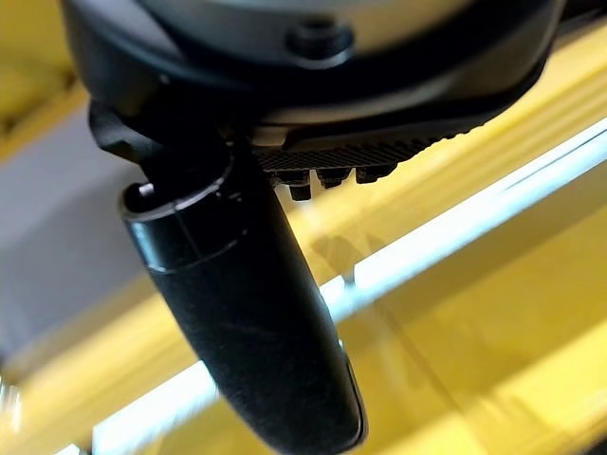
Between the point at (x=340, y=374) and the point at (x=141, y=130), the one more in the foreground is the point at (x=141, y=130).
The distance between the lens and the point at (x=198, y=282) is 0.06 meters.
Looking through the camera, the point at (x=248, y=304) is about 0.06 meters away.
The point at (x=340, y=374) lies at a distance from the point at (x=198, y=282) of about 0.05 meters.
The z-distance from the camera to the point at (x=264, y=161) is 0.07 meters.
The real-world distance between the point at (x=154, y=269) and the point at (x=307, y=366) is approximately 0.04 meters.
